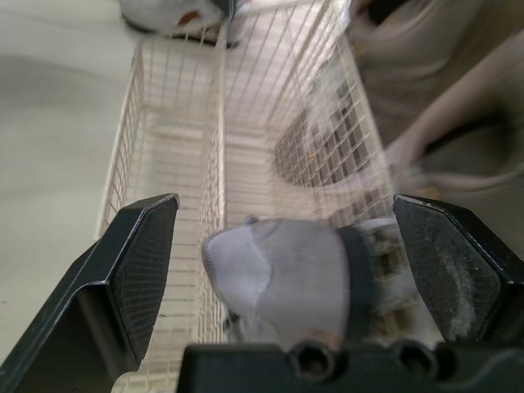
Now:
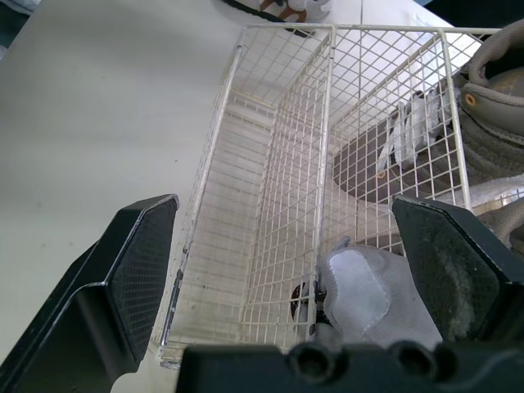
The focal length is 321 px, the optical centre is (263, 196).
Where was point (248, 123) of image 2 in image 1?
[177, 141]
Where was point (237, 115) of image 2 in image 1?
[162, 134]
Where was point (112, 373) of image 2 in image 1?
on the gripper
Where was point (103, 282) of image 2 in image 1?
on the gripper
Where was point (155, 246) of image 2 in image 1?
on the gripper
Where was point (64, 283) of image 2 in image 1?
on the gripper
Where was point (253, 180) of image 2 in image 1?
[190, 195]
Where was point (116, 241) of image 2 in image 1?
on the gripper
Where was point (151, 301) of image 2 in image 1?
on the gripper
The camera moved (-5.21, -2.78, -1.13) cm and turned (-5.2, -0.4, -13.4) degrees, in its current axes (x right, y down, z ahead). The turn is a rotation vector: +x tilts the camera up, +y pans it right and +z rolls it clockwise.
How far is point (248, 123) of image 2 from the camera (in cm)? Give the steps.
Match in image 1: (177, 141)
Lens distortion: small
Corrected for the turn = (177, 141) rotated by (5.2, 0.4, 13.4) degrees = (196, 92)
Shift in x = 196 - 248 = -52 px
Pixels from centre = 196 - 263 = -67 px
Depth = (focal length * move right - pixels from centre * move ahead) / shift = (321 * (-5.21) - (-67) * (-1.13)) / (-52) = (-1672.41 - 75.71) / (-52) = -1748.12 / (-52) = 33.6 cm
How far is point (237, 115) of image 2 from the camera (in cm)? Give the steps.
Match in image 1: (162, 134)
Lens distortion: small
Corrected for the turn = (162, 134) rotated by (5.2, 0.4, 13.4) degrees = (183, 81)
Shift in x = 183 - 237 = -54 px
Pixels from centre = 183 - 263 = -80 px
Depth = (focal length * move right - pixels from centre * move ahead) / shift = (321 * (-5.21) - (-80) * (-1.13)) / (-54) = (-1672.41 - 90.4) / (-54) = -1762.81 / (-54) = 32.6 cm
